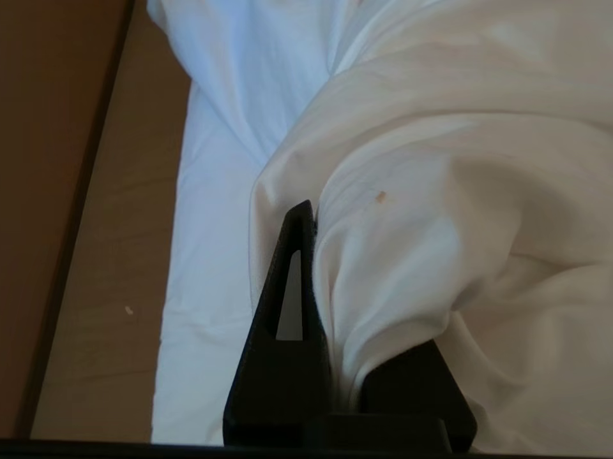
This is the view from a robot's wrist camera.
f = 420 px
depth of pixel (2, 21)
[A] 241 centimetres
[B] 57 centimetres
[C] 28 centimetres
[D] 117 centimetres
D

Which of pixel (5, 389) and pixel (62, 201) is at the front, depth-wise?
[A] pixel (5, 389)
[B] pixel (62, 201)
A

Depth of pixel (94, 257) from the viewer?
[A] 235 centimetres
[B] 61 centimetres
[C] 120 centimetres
C

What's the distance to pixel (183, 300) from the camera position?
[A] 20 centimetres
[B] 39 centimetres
B

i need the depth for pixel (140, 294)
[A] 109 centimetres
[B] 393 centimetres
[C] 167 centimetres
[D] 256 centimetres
A

